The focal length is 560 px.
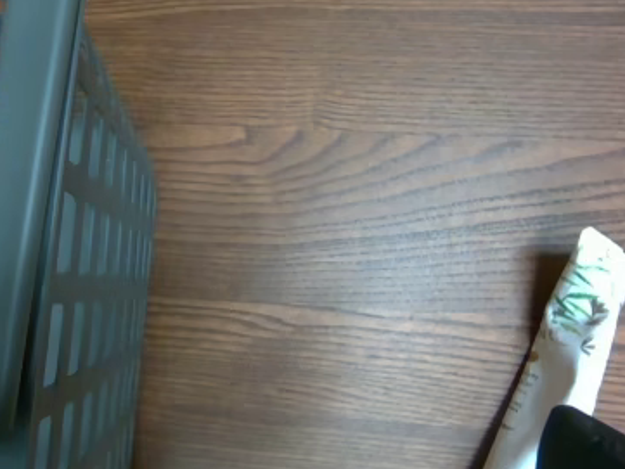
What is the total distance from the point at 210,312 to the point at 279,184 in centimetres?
9.9

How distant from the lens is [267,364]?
37.3 centimetres

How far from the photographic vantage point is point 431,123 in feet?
1.300

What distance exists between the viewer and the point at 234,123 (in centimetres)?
39.1

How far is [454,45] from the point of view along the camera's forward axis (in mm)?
403

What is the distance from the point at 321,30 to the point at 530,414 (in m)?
0.290

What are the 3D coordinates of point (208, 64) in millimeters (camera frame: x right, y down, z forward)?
(-74, -121, 395)

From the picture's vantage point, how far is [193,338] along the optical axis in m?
0.373

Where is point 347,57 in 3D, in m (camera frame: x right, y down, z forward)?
(0.023, -0.123, 0.399)

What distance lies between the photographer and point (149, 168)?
1.108 ft

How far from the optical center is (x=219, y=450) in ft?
1.198

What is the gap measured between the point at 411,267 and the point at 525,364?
0.309 ft

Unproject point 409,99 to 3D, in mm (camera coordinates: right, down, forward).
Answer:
(65, -92, 398)

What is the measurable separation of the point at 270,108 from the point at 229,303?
139 millimetres

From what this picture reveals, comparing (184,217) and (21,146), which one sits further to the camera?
(184,217)

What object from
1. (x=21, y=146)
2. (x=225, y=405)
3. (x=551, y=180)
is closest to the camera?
(x=21, y=146)

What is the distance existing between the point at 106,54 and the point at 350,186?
0.657 feet

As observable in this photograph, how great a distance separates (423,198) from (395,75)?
0.087 meters

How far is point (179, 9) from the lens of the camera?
399 mm

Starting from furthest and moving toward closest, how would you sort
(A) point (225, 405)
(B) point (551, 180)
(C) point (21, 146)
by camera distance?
(B) point (551, 180)
(A) point (225, 405)
(C) point (21, 146)

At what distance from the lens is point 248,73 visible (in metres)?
0.395

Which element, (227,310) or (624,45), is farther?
(624,45)
